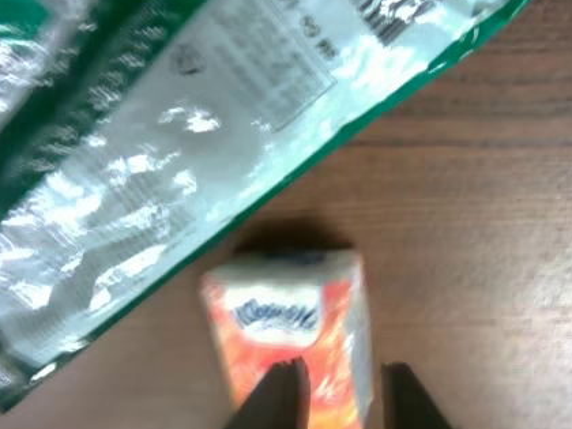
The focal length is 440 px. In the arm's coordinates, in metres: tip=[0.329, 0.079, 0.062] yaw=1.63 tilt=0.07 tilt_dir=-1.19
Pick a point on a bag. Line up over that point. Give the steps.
Bag: pixel (211, 81)
Where the gripper would land: (348, 230)
Offset right in the picture: about -0.038 m
Offset up in the picture: about 0.055 m
Picture right, in the arm's axes = (cos(yaw), sin(yaw)) = (cos(1.63), sin(1.63)) = (-0.059, 0.998)
Picture up, in the arm's axes = (-sin(yaw), cos(yaw)) = (-0.998, -0.059)
Move = offset right * picture right + offset up * picture up = -0.038 * (-0.059, 0.998) + 0.055 * (-0.998, -0.059) = (-0.053, -0.041) m
New position = tip + move = (0.329, 0.079) + (-0.053, -0.041) = (0.276, 0.038) m
Length of the move = sqrt((-0.053)^2 + (-0.041)^2) = 0.067 m
Lined up before the move (within 0.02 m)? 0.067 >= 0.02, so no
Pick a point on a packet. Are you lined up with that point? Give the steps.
Packet: pixel (285, 301)
Where the gripper would land: (348, 230)
Offset right in the picture: about -0.019 m
Offset up in the picture: about -0.013 m
Picture right, in the arm's axes = (cos(yaw), sin(yaw)) = (cos(1.63), sin(1.63)) = (-0.059, 0.998)
Picture up, in the arm's axes = (-sin(yaw), cos(yaw)) = (-0.998, -0.059)
Move = offset right * picture right + offset up * picture up = -0.019 * (-0.059, 0.998) + (-0.013) * (-0.998, -0.059) = (0.014, -0.018) m
New position = tip + move = (0.329, 0.079) + (0.014, -0.018) = (0.343, 0.061) m
Length of the move = sqrt(0.014^2 + (-0.018)^2) = 0.023 m
Lined up (within 0.02 m)? 0.023 >= 0.02, so no
